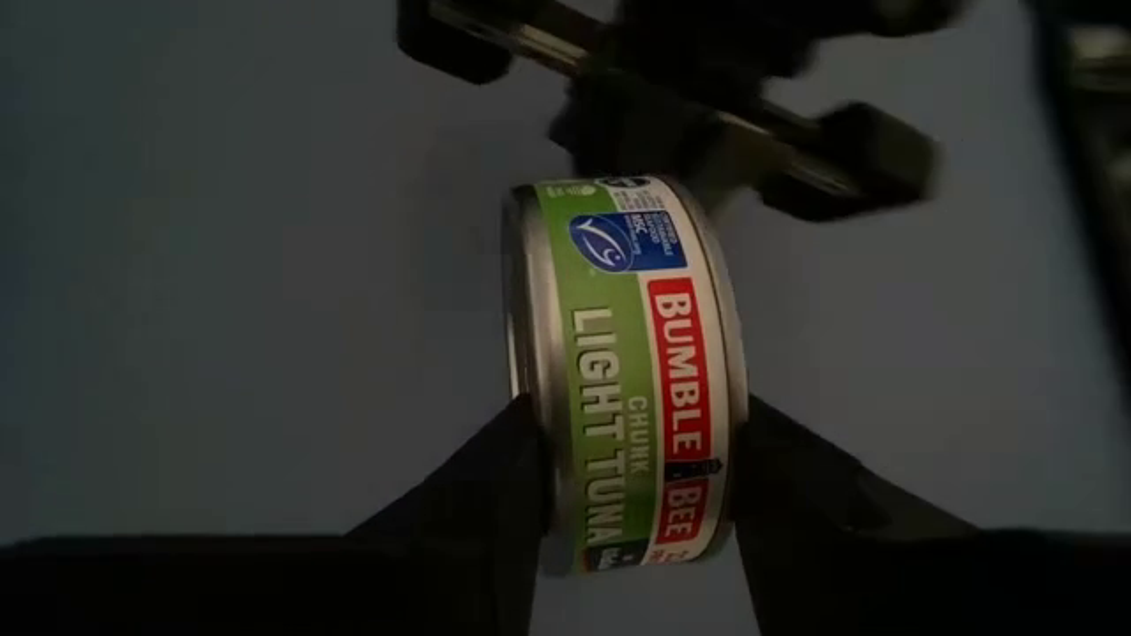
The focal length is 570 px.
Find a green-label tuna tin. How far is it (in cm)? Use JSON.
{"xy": [622, 318], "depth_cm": 9.1}
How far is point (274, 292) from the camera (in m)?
0.216
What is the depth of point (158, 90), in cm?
22.8
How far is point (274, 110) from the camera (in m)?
0.240
